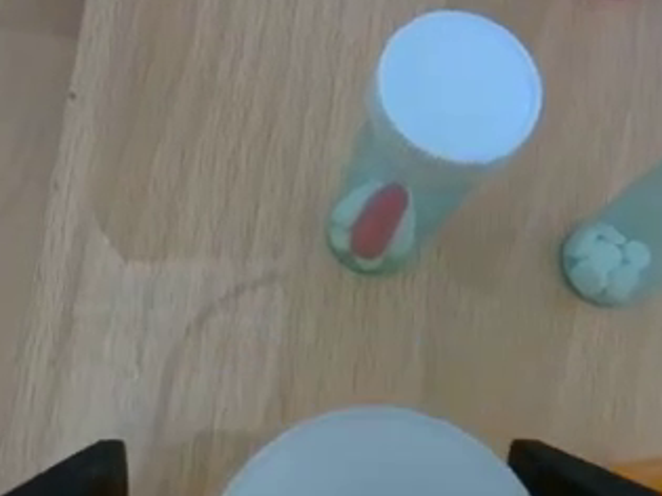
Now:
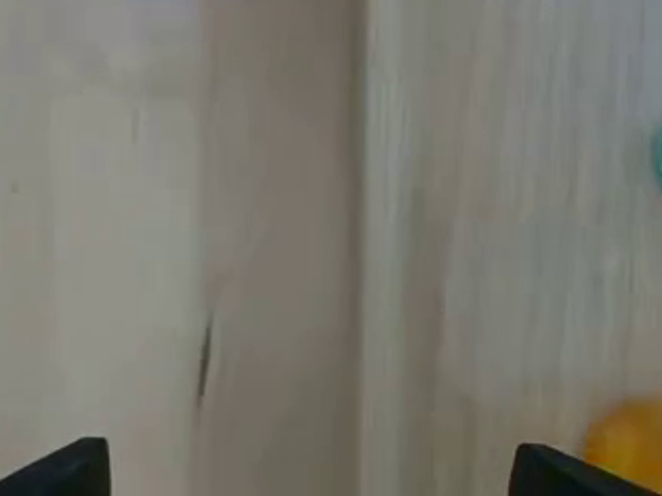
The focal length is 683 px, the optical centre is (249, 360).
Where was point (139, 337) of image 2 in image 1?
out of view
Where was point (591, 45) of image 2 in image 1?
[281, 120]
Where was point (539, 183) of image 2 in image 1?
[217, 239]
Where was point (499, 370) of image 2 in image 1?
[155, 419]
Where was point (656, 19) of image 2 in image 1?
[343, 107]
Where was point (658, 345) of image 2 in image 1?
[318, 410]
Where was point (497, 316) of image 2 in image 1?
[160, 363]
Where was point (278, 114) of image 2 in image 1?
[26, 162]
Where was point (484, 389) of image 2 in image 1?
[137, 437]
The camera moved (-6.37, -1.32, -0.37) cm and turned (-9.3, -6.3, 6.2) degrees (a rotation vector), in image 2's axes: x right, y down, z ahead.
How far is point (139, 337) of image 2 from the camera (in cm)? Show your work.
Match in image 1: out of view, so can't triangulate
Depth: about 21.1 cm
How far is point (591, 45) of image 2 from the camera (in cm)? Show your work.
Match in image 1: (281, 120)
Lens distortion: small
With the camera's turn undone = (281, 120) rotated by (9.3, 6.3, -6.2) degrees = (327, -23)
Disparity in x = 327 - 591 = -264 px
Pixels from centre = 327 - 249 = 78 px
Depth = (focal length * move right - pixels from centre * move ahead) / disparity = (683 * (-6.37) - 78 * (-0.37)) / (-264) = (-4350.71 - (-28.86)) / (-264) = -4321.85 / (-264) = 16.4 cm
